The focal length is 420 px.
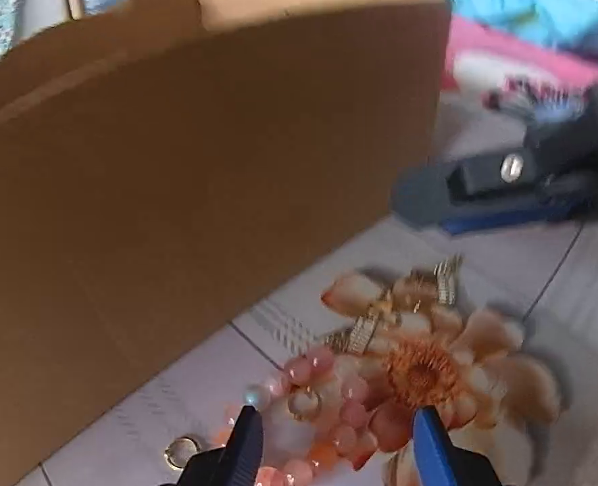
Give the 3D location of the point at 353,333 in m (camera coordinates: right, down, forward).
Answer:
(0.022, 0.036, 0.162)

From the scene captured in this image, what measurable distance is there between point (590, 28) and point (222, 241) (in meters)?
0.581

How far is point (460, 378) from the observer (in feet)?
0.471

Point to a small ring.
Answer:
(183,450)

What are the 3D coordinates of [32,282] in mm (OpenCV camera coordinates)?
(-69, 7, 91)

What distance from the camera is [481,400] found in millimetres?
135

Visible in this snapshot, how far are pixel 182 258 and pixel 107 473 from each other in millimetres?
82

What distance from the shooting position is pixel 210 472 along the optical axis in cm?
8.2

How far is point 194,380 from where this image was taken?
0.149 metres

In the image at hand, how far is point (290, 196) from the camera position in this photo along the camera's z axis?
15.0 centimetres

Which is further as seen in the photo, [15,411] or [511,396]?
[511,396]

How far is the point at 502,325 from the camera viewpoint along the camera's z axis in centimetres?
16.0

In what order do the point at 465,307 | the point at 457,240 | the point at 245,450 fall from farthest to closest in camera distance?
the point at 457,240
the point at 465,307
the point at 245,450

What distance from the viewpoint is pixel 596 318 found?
159 millimetres

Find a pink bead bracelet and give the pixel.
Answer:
(325, 425)

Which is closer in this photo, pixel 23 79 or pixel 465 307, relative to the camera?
pixel 465 307

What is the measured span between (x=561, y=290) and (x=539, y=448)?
0.283 ft

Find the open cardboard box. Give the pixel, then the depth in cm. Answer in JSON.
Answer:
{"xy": [115, 215], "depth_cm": 10.2}

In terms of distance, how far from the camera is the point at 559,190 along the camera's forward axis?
9.8cm

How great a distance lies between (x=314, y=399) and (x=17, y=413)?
0.344 ft
